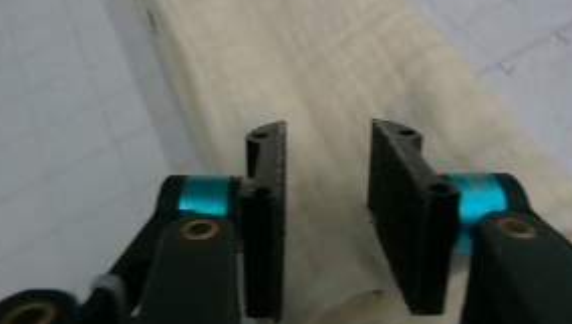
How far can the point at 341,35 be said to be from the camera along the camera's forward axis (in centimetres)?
14.1

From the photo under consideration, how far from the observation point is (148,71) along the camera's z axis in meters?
0.155

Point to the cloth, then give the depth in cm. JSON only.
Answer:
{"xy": [311, 33], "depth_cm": 14.4}

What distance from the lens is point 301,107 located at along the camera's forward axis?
12.6cm

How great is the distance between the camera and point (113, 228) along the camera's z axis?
0.415 feet

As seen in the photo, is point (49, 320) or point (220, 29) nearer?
point (49, 320)

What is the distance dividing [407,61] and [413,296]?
7.8 cm

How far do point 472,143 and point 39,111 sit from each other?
0.140 meters

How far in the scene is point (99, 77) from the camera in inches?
6.15

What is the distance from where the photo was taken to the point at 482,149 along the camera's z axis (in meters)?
0.106

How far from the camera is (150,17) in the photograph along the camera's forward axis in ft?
0.549

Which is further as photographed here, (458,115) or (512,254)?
(458,115)

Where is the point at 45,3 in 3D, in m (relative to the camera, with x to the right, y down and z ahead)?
(-0.102, -0.067, 0.181)

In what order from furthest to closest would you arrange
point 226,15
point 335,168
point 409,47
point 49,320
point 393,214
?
point 226,15, point 409,47, point 335,168, point 393,214, point 49,320

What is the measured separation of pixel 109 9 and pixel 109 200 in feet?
0.286

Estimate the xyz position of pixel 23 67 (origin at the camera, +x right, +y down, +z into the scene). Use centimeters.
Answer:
(-10.0, -3.6, 16.3)

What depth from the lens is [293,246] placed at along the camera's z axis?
0.322 feet

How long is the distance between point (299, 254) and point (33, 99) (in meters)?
0.118
